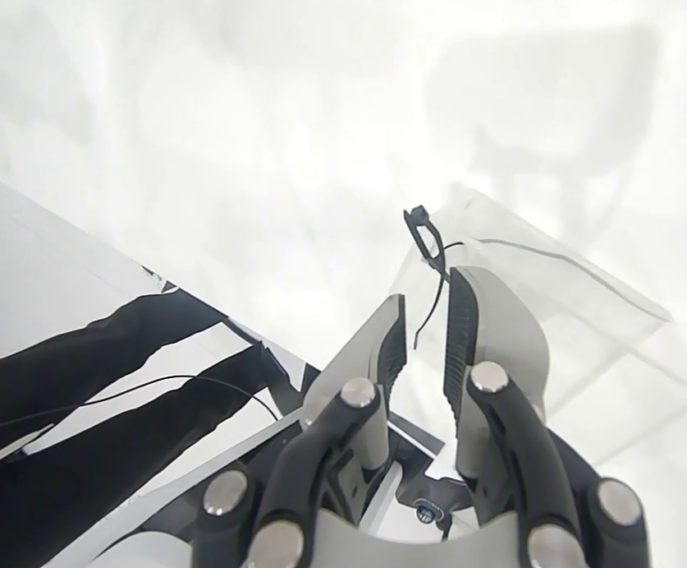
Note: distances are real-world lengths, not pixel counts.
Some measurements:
I'd like to know the distance between pixel <384, 339> and pixel <619, 490>.
Around 64 millimeters.
Give the depth of pixel <67, 302> relative to the camera.
2157 millimeters or so.
Please tell me the depth of pixel <619, 490> as seen from the camera.
Roughly 57 millimeters.
Relative to the camera, is pixel <232, 331> farther off than pixel <384, 339>?
yes
Am I right that pixel <437, 55> is closer to the camera than pixel <111, 271>, or not?
yes
In the actual world, pixel <67, 302> is how far from pixel <437, 55>?
Estimated: 2449 millimeters.
Calculate the distance from pixel <232, 331> to pixel <111, 271>.
About 656 millimeters, straight-line.
